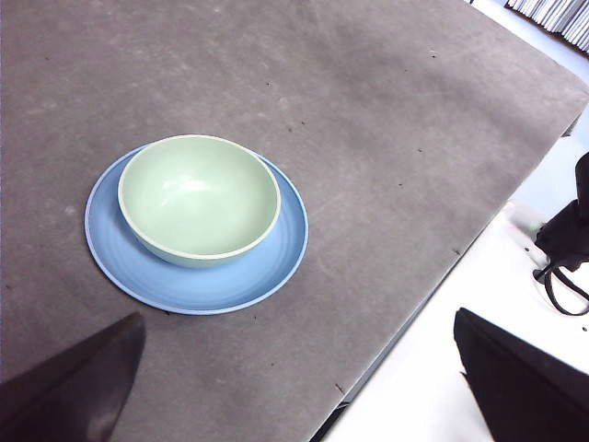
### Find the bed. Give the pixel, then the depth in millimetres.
bed not found

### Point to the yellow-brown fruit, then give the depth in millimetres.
no yellow-brown fruit in this image

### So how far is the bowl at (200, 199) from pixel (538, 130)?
about 572 mm

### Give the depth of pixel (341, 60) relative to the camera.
about 661 mm

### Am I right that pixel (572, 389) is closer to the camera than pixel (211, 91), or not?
yes

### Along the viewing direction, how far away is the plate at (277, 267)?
about 402 mm

